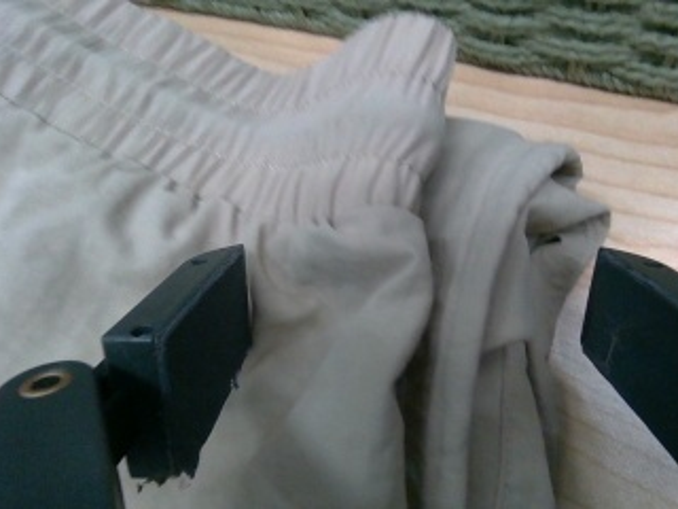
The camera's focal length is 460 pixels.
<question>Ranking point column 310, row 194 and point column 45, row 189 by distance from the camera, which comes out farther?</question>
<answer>Point column 45, row 189 is the more distant one.</answer>
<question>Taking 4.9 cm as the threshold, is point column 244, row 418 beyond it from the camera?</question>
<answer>Yep.</answer>
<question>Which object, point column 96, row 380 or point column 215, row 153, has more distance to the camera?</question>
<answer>Point column 215, row 153 is the farther one.</answer>
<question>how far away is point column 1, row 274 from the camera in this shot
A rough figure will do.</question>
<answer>About 11 cm from the camera.</answer>
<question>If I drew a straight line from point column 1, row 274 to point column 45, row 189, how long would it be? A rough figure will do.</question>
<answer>Straight line: 3 cm.</answer>
